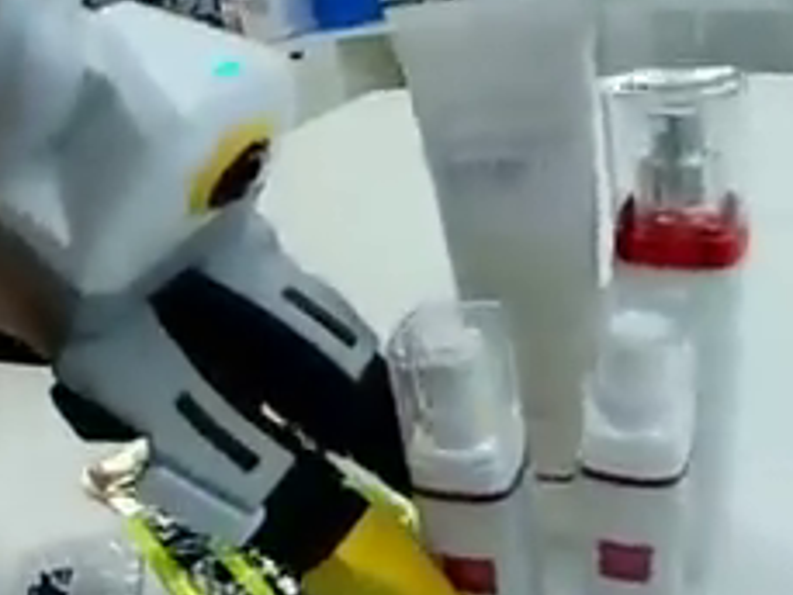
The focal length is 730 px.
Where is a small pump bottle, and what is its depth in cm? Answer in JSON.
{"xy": [462, 416], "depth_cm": 16.7}
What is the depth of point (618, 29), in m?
1.18
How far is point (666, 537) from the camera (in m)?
0.18
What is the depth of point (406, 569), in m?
0.19
